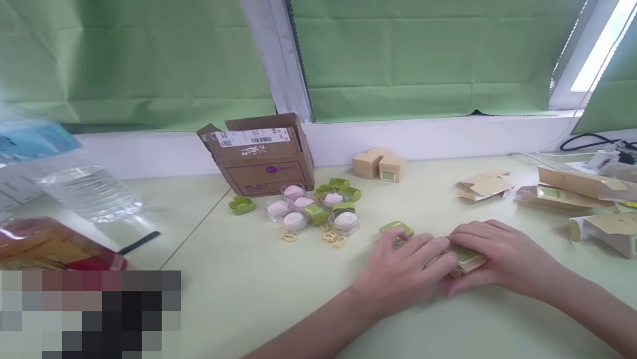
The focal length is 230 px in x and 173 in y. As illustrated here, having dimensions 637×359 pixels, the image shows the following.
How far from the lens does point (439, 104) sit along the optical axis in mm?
607

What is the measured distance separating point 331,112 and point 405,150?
0.263 m

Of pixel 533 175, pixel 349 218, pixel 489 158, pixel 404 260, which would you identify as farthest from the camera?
pixel 489 158

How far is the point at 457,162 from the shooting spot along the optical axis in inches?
23.48

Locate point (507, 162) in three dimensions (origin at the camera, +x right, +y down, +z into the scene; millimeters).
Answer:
(539, -61, 548)

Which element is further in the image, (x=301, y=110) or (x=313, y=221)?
(x=301, y=110)

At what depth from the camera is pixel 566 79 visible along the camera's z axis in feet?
1.555

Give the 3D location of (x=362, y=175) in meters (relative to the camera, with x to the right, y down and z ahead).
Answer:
(0.113, -0.014, 0.568)

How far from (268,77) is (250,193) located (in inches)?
14.54

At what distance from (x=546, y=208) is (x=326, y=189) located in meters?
0.459

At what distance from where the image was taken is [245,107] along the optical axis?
67.8cm

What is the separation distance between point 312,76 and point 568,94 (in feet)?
2.392

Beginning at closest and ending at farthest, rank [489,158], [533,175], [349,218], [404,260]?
[404,260]
[349,218]
[533,175]
[489,158]

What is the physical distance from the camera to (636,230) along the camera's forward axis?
0.246 meters

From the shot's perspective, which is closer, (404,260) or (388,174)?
(404,260)

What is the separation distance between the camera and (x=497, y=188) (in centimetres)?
42.6

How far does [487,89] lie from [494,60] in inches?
3.74

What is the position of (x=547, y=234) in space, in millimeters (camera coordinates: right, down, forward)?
(386, 128, 316)

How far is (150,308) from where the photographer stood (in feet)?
1.374

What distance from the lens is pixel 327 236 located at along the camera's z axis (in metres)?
0.404

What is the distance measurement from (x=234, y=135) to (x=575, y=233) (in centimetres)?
63.5

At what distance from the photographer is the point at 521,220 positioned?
35.3 centimetres

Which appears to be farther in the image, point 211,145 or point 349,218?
point 211,145
